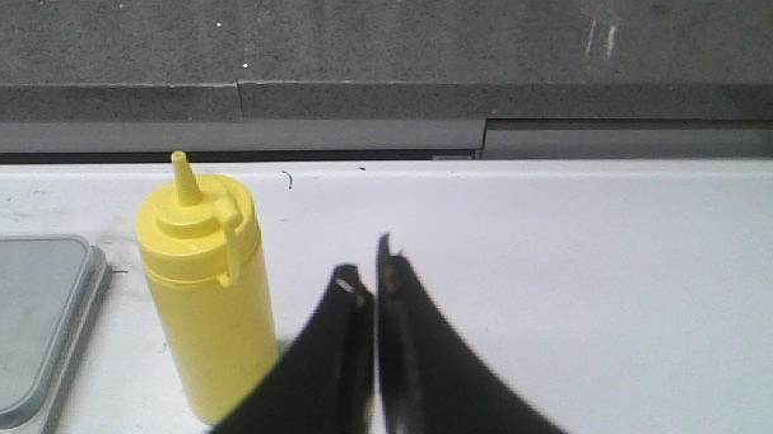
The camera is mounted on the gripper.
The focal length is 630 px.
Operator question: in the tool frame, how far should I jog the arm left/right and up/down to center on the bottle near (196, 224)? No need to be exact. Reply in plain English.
The alignment correction needed for the bottle near (196, 224) in the gripper frame is 8 cm to the left and 7 cm down.

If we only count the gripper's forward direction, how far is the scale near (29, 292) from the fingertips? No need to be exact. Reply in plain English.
The axial distance from the jaws to the scale near (29, 292) is 27 cm.

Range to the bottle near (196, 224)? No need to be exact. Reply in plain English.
The depth of the bottle is 30 cm.

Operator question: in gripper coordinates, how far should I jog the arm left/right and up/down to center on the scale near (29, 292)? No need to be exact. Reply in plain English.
To line the gripper up with the scale near (29, 292) in its own frame, it should move 23 cm to the left and 18 cm down.

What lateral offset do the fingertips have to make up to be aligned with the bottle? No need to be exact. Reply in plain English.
The off-center distance of the bottle from the gripper centerline is 8 cm to the left.

